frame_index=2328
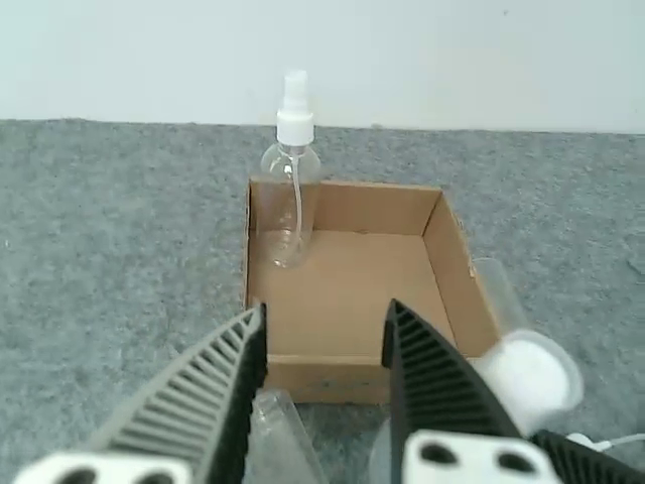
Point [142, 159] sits seventeen inches from the camera.
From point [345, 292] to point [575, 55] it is sixteen inches.
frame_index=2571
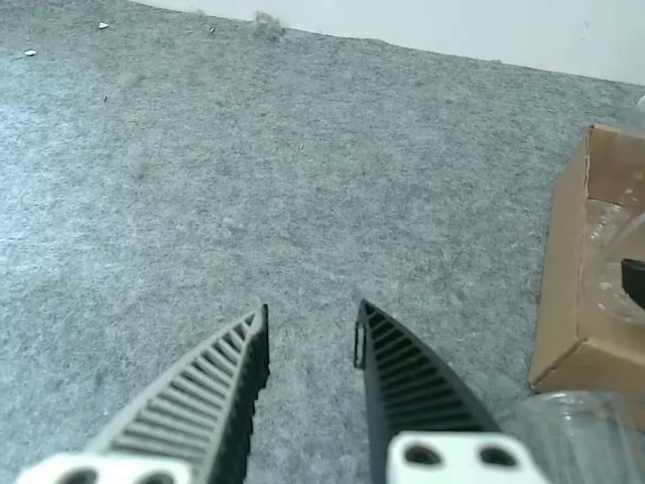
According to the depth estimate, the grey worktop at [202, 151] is thirteen inches from the camera.
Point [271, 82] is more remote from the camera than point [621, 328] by five inches.
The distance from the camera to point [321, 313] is ten inches.
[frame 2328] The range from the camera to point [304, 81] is ten inches.
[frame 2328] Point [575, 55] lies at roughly twenty inches from the camera.
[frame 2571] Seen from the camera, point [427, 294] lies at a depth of ten inches.
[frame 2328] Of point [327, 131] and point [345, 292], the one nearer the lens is point [345, 292].
